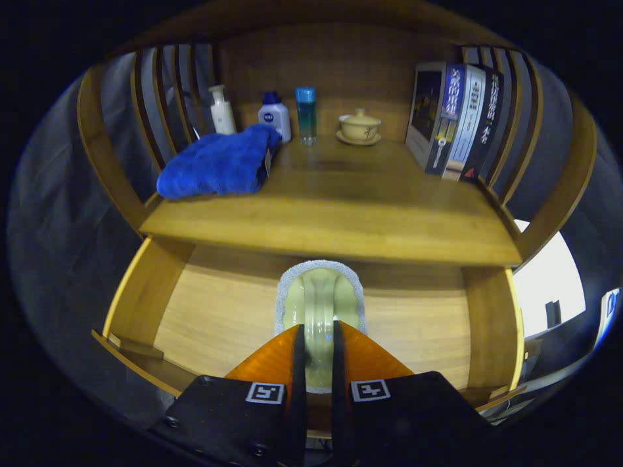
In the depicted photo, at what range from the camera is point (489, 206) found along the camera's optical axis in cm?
25.5

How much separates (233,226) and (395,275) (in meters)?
0.240

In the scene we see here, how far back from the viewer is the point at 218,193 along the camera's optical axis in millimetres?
287

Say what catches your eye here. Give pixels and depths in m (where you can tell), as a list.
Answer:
- clear bottle (305, 115)
- brush (319, 306): 0.142 m
- open drawer (221, 318): 0.266 m
- counter (326, 220): 0.247 m
- lidded cup (360, 125): 0.354 m
- books (457, 121): 0.222 m

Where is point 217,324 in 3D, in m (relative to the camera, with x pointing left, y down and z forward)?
(0.136, 0.147, 0.260)

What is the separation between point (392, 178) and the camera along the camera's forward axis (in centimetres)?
31.0

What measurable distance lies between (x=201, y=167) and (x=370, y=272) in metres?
0.302

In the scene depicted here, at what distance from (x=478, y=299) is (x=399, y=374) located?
0.867 feet

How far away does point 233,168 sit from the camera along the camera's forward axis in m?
0.261

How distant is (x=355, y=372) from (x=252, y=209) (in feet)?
0.799

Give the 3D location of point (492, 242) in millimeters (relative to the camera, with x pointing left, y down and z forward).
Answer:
(-233, 11, 204)

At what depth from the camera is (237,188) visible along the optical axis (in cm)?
27.5

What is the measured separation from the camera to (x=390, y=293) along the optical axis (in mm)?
281

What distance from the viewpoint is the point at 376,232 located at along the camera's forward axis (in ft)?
0.751

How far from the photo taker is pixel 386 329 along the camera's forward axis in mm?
246

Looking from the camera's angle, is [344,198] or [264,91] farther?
[264,91]

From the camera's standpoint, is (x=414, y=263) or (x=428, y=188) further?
(x=428, y=188)

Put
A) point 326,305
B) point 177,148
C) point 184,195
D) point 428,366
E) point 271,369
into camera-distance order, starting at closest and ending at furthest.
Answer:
point 271,369
point 326,305
point 428,366
point 184,195
point 177,148
